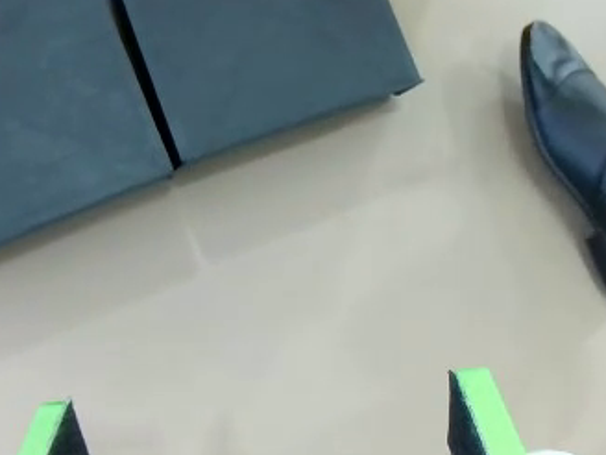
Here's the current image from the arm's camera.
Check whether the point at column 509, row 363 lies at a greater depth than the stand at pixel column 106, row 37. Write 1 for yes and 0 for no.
1

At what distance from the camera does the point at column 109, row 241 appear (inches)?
20.3 in.

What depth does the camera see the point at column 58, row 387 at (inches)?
18.6 in.

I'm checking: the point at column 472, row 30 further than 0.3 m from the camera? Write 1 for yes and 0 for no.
1

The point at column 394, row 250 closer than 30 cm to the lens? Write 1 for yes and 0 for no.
0

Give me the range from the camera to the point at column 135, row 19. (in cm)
48.2 cm.

